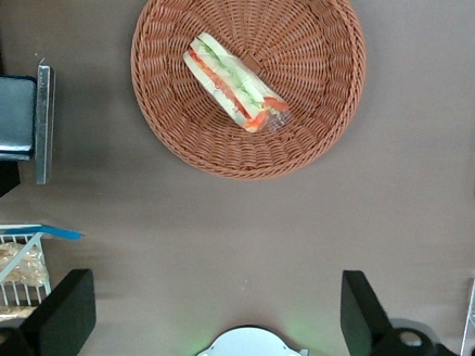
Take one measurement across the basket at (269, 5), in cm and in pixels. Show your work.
Real size ≈ 29.0 cm
Edges: (131, 62), (364, 62)
Size in pixels = 364 − 131 = 233 px
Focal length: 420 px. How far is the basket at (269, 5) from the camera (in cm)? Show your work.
Distance from the camera = focal length × real size / size in pixels = 420 × 29.0 / 233 = 52.3 cm
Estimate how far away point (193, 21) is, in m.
0.55
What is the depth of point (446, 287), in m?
0.69
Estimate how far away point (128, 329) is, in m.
0.73
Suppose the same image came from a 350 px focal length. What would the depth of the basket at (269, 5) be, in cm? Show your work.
Distance from the camera = focal length × real size / size in pixels = 350 × 29.0 / 233 = 43.6 cm
